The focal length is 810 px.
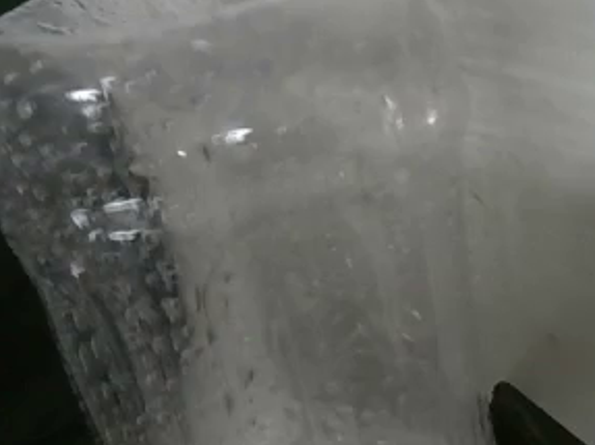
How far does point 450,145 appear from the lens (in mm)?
126

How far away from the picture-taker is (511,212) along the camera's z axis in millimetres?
125

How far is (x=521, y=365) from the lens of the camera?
138mm

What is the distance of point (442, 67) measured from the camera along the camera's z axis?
12.1cm

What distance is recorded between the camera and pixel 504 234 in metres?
0.127

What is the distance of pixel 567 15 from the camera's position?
0.107m

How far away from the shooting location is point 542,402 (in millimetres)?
140

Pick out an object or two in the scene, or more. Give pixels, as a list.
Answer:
- plain clear bottle [280,419]

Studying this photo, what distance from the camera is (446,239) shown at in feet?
0.428
